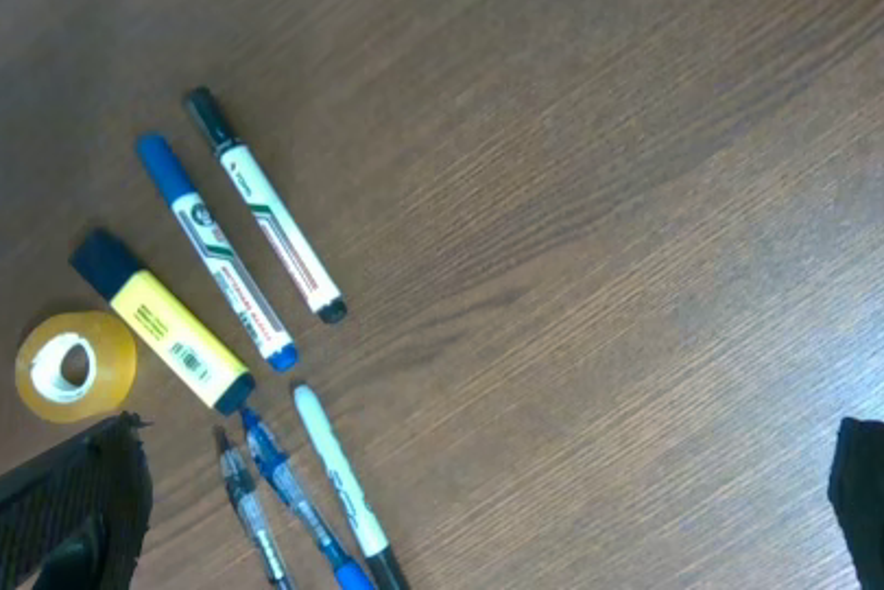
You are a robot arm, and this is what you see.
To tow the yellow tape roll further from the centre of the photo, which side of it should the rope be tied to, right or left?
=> Left.
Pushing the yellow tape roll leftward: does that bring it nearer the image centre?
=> No.
